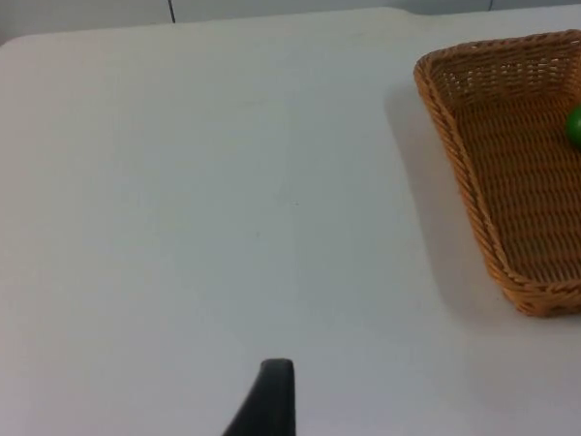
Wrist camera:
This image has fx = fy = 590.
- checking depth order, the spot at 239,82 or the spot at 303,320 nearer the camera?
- the spot at 303,320
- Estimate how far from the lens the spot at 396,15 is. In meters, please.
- 0.768m
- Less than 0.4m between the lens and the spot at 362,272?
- no
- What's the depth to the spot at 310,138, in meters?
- 0.612m
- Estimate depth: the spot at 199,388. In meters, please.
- 0.427m
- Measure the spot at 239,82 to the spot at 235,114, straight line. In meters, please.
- 0.058m
